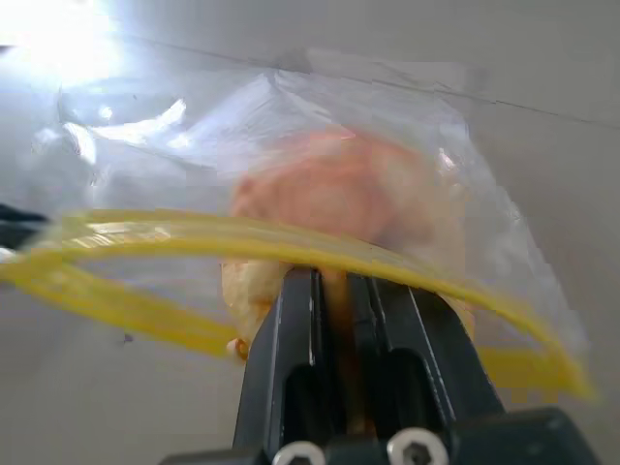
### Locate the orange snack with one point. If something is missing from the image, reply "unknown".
(x=330, y=190)

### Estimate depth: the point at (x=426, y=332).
The point at (x=426, y=332) sits about 61 millimetres away.

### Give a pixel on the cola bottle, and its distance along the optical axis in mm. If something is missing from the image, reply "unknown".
unknown

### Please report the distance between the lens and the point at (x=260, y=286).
About 91 millimetres.

